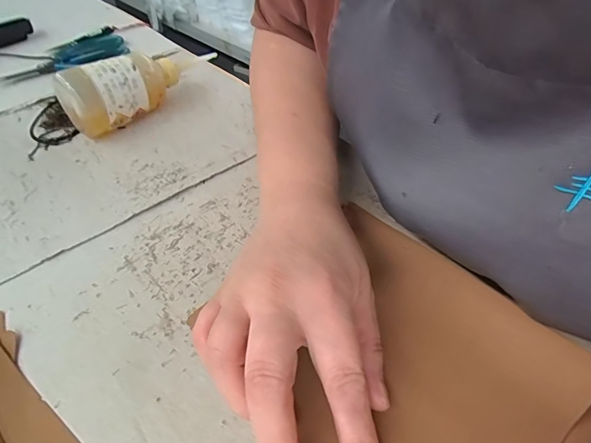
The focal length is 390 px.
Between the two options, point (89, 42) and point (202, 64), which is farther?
point (89, 42)

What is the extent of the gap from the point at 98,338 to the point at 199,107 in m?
0.277

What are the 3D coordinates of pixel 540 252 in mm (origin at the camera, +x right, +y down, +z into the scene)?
(104, 13, 166)

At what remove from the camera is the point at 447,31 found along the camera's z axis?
0.571 ft

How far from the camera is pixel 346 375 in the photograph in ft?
0.571

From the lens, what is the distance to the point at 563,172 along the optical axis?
0.504 ft

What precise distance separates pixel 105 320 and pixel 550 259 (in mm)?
244

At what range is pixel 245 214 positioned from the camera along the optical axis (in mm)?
302

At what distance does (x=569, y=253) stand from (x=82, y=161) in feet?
1.287

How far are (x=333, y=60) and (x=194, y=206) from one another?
15.4 cm

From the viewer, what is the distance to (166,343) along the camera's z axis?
229 millimetres

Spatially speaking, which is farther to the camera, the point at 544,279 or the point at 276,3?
the point at 276,3

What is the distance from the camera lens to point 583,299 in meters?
0.165

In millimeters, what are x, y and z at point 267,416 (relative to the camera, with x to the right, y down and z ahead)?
(-11, 79, 159)

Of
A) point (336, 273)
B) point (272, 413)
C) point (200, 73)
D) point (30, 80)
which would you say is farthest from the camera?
point (30, 80)

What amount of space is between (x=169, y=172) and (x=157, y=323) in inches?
6.19

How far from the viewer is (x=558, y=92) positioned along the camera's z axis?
0.145 m

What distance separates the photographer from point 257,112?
0.320 metres

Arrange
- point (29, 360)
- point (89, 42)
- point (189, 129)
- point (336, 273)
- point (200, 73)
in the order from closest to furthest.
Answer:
point (336, 273)
point (29, 360)
point (189, 129)
point (200, 73)
point (89, 42)

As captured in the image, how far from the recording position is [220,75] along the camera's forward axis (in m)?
0.477

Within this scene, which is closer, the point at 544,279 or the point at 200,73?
the point at 544,279

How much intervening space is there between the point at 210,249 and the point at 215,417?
115 mm

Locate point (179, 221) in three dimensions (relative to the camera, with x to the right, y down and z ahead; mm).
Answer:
(-90, 0, 303)
